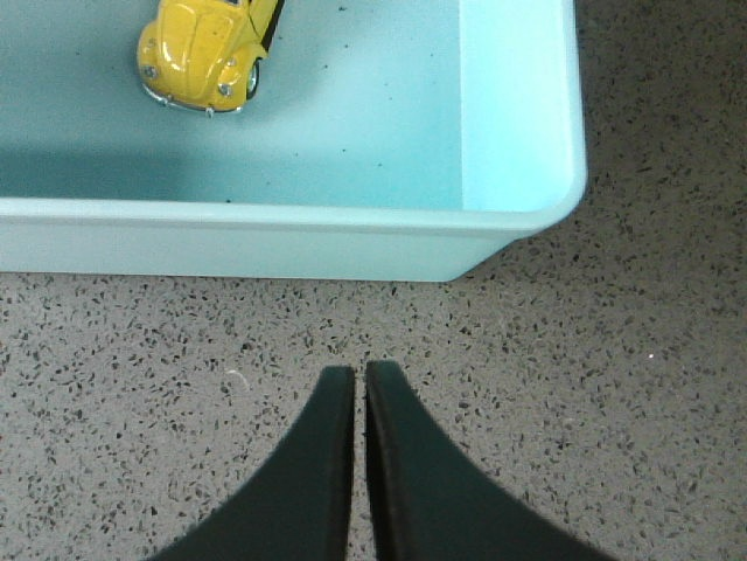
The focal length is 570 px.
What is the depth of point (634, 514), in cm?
20.5
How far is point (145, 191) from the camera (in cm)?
23.2
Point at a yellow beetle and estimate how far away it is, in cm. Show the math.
Location: (201, 49)
Edge pixels: (137, 57), (264, 57)
Size in the image = 264 − 137 = 127 px
Physical size ≈ 4.9 cm
Distance from the camera = focal length × physical size ÷ size in the image = 570 × 4.9 ÷ 127 = 22.0 cm
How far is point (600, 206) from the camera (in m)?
0.235
